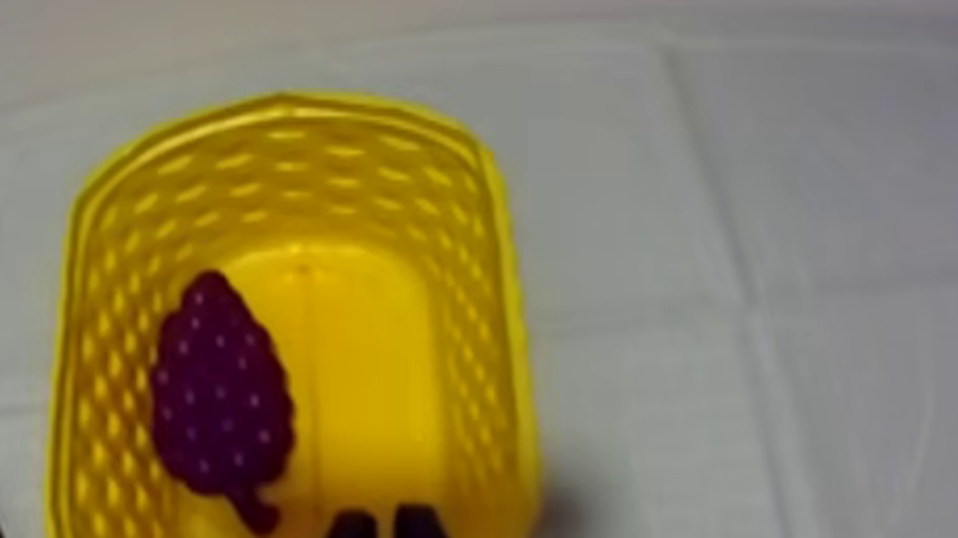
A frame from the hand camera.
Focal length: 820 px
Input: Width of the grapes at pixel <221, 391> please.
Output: 6.2 cm
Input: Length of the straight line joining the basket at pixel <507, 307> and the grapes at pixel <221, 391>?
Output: 12.8 cm
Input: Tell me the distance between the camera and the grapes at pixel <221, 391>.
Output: 34.2 cm
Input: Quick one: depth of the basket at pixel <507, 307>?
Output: 29.9 cm
